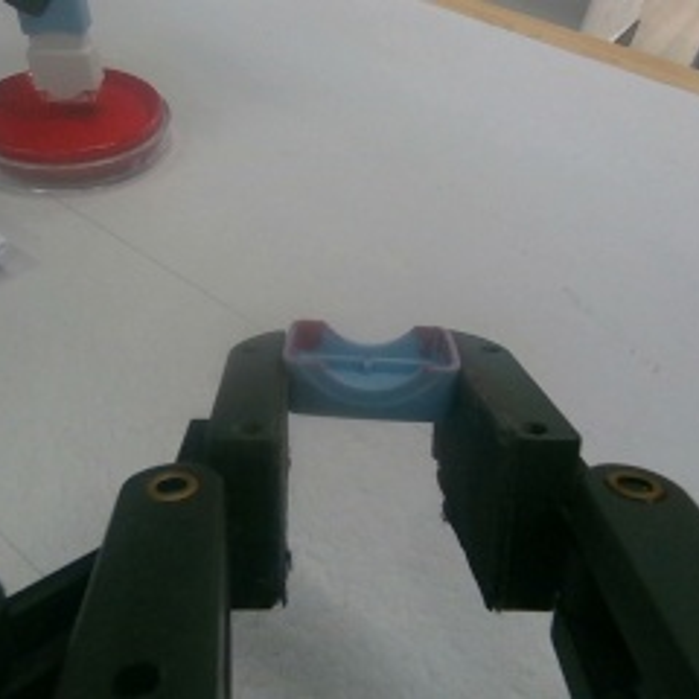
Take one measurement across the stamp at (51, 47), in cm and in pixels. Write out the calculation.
Real size ≈ 2.3 cm
Edges: (28, 52), (88, 40)
Apparent size = √((88 − 28)² + (52 − 40)²) = 61 px
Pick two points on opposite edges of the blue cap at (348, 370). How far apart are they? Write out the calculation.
Real size ≈ 2.2 cm
Edges: (285, 367), (454, 376)
Apparent size = √((454 − 285)² + (376 − 367)²) = 169 px
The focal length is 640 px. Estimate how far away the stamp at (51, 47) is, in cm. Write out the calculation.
Distance from the camera = focal length × real size ÷ apparent size = 640 × 2.3 ÷ 61 = 24.1 cm
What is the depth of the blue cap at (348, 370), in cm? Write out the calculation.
Distance from the camera = focal length × real size ÷ apparent size = 640 × 2.2 ÷ 169 = 8.3 cm
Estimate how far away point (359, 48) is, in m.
0.350
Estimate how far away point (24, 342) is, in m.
0.188
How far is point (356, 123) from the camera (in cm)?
29.3
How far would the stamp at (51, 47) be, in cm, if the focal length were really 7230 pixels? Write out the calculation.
Distance from the camera = focal length × real size ÷ apparent size = 7230 × 2.3 ÷ 61 = 272.6 cm
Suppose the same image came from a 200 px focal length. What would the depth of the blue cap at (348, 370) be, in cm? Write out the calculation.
Distance from the camera = focal length × real size ÷ apparent size = 200 × 2.2 ÷ 169 = 2.6 cm
